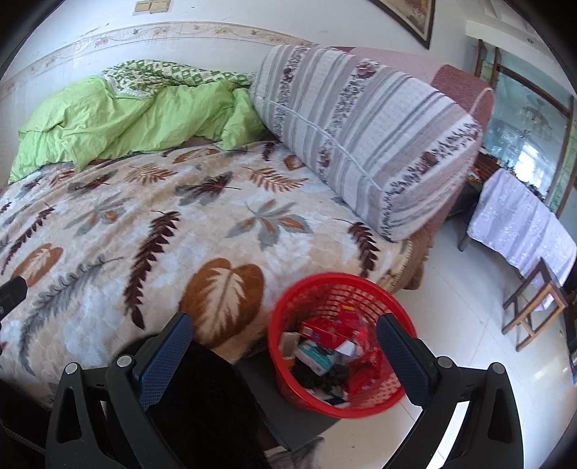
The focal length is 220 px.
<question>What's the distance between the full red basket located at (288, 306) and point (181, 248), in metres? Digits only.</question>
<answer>0.180</answer>
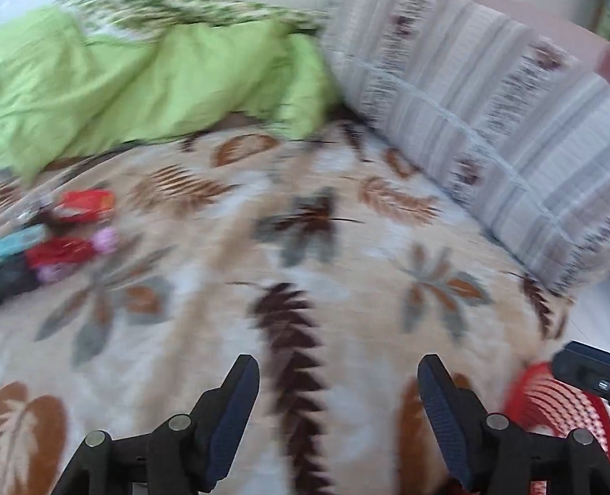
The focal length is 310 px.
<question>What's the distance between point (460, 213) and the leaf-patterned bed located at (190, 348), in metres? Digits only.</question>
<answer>0.484</answer>
